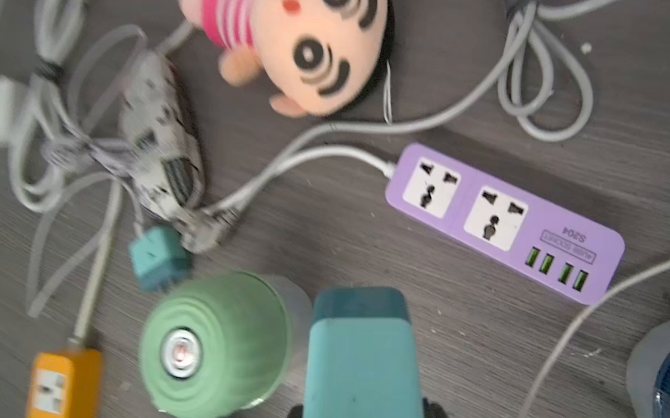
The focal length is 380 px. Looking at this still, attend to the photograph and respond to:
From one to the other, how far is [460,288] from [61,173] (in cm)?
46.0

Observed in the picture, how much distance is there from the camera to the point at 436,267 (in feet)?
0.966

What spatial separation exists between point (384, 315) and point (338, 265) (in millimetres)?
230

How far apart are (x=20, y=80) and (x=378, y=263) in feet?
1.736

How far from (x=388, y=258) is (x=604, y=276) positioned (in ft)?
0.506

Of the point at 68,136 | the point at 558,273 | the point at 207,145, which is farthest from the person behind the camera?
the point at 68,136

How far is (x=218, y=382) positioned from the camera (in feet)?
0.744

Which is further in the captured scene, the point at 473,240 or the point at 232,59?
the point at 232,59

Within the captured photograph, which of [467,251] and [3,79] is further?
[3,79]

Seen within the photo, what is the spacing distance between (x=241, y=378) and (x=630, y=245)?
0.888ft

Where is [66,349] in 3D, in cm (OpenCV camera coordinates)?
(-27.6, 13.7, 42.0)

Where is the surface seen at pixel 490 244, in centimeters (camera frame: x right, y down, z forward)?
(10.9, 2.4, 25.3)

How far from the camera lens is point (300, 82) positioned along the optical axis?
0.279 m

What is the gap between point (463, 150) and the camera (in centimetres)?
29.8

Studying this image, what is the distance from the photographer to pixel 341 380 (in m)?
0.087

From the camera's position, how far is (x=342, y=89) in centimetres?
27.2

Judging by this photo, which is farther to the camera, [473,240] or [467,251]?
[467,251]

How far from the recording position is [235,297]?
0.249 m

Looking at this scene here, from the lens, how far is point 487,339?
272 mm

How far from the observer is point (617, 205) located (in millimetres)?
250

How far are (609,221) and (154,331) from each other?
31.6 cm

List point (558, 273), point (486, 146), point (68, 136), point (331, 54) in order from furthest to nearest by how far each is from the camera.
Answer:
point (68, 136) > point (486, 146) > point (331, 54) > point (558, 273)

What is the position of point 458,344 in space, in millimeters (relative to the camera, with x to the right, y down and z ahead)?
(95, 97, 280)
